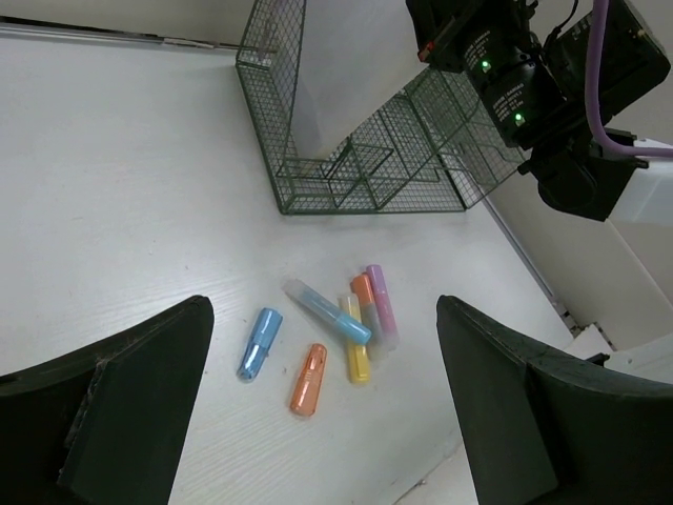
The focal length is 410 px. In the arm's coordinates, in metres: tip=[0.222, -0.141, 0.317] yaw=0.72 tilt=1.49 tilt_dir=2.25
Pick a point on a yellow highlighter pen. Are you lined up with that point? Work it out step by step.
Yellow highlighter pen: pixel (359, 360)
Spot straight below the gripper: (180, 442)
Error right in the image ≈ 0.189 m
Error up in the image ≈ 0.106 m
Image right, in the arm's axes = (cos(yaw), sin(yaw)) = (cos(0.72), sin(0.72)) = (0.752, 0.659)
Image up, in the arm's axes = (-sin(yaw), cos(yaw)) = (-0.659, 0.752)
Move = error right × image right + error up × image up = 0.189 × (0.752, 0.659) + 0.106 × (-0.659, 0.752) = (0.072, 0.204) m
New position = tip + move = (0.222, -0.141) + (0.072, 0.204) = (0.294, 0.063) m
Length of the move = √(0.072² + 0.204²) = 0.216 m
Lined up (within 0.02 m)? 0.216 ≥ 0.02, so no
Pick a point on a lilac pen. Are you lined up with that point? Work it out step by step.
Lilac pen: pixel (374, 274)
Spot straight below the gripper: (180, 442)
Error right in the image ≈ 0.216 m
Error up in the image ≈ 0.235 m
Image right, in the arm's axes = (cos(yaw), sin(yaw)) = (cos(0.72), sin(0.72)) = (0.752, 0.659)
Image up, in the arm's axes = (-sin(yaw), cos(yaw)) = (-0.659, 0.752)
Move = error right × image right + error up × image up = 0.216 × (0.752, 0.659) + 0.235 × (-0.659, 0.752) = (0.008, 0.319) m
New position = tip + move = (0.222, -0.141) + (0.008, 0.319) = (0.230, 0.178) m
Length of the move = √(0.008² + 0.319²) = 0.319 m
Lined up (within 0.02 m)? 0.319 ≥ 0.02, so no
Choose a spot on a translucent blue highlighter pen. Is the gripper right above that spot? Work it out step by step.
Translucent blue highlighter pen: pixel (296, 288)
Spot straight below the gripper: (180, 442)
Error right in the image ≈ 0.101 m
Error up in the image ≈ 0.184 m
Image right, in the arm's axes = (cos(yaw), sin(yaw)) = (cos(0.72), sin(0.72)) = (0.752, 0.659)
Image up, in the arm's axes = (-sin(yaw), cos(yaw)) = (-0.659, 0.752)
Move = error right × image right + error up × image up = 0.101 × (0.752, 0.659) + 0.184 × (-0.659, 0.752) = (-0.045, 0.205) m
New position = tip + move = (0.222, -0.141) + (-0.045, 0.205) = (0.177, 0.064) m
Length of the move = √((-0.045)² + 0.205²) = 0.210 m
Lined up (within 0.02 m)? 0.210 ≥ 0.02, so no
